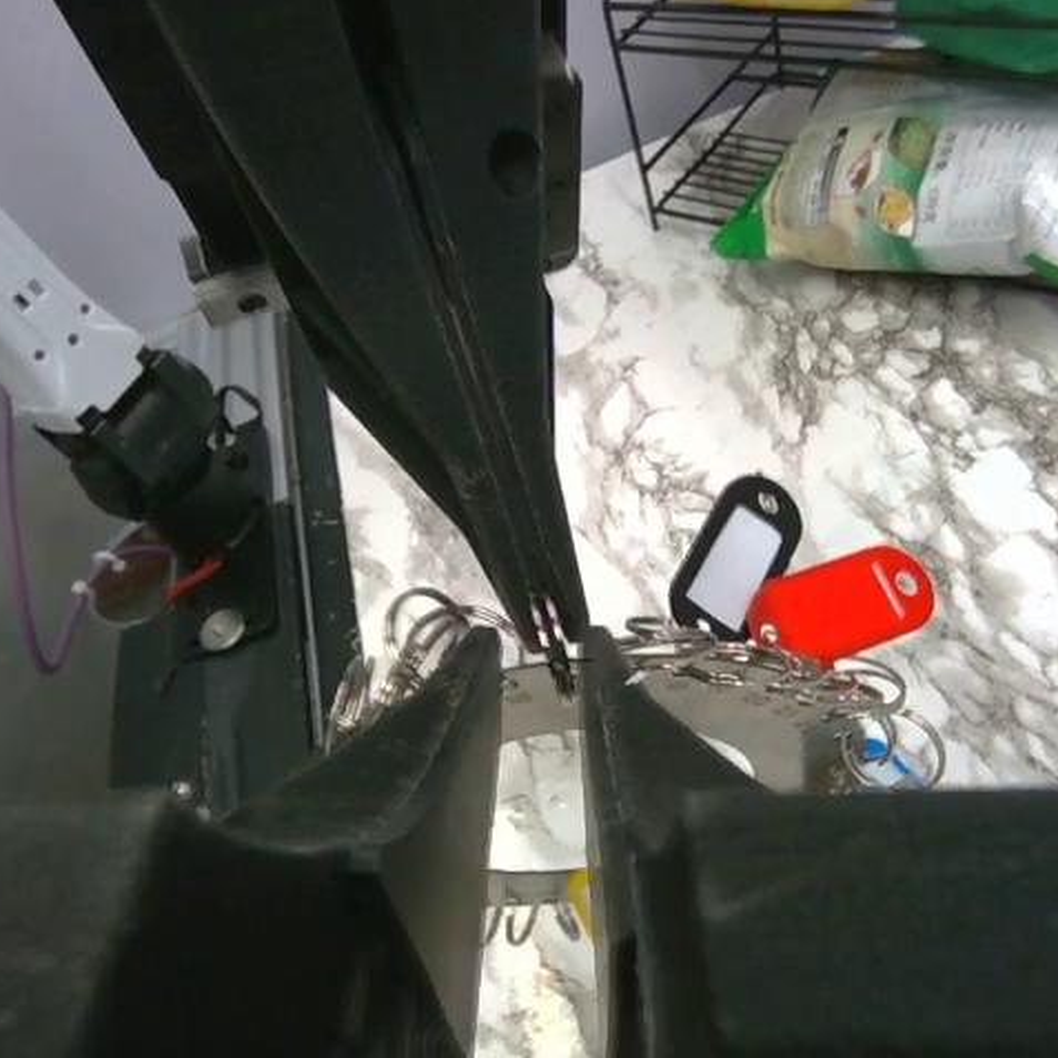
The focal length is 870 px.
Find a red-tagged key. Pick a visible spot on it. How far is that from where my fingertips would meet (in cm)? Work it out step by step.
Where the fingertips would meet: at (538, 645), depth ≈ 14.9 cm
Red-tagged key: at (850, 604), depth ≈ 19.6 cm
Ahead = object depth - fingertip depth = 19.6 - 14.9 = 4.7 cm
Right of the fingertips ≈ 6.8 cm
Down from the fingertips ≈ -0.3 cm
Total distance = √(ahead² + right² + down²) = √(4.7² + 6.8² + (-0.3)²) = 8.3 cm
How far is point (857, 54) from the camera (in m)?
0.561
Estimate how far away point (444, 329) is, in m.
0.131
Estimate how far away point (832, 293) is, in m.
0.574
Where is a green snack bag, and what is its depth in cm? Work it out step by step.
Pixel: (914, 171)
Edges: (979, 273), (993, 87)
Span in pixels = √((993 - 979)² + (273 - 87)²) = 187 px
True span ≈ 9.7 cm
Depth = focal length × true span / span in pixels = 870 × 9.7 / 187 = 45.1 cm
